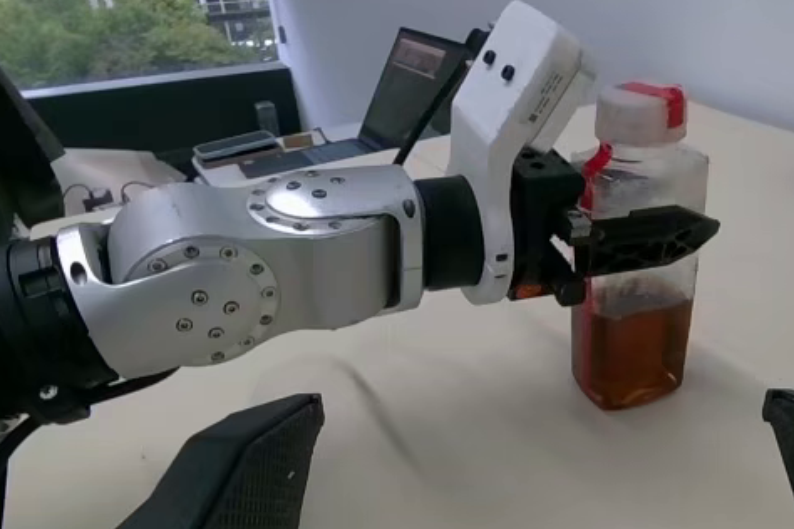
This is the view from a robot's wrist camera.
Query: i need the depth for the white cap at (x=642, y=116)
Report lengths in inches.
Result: 10.9
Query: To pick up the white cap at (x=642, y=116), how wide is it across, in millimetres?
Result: 38
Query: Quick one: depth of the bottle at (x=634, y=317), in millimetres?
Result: 318
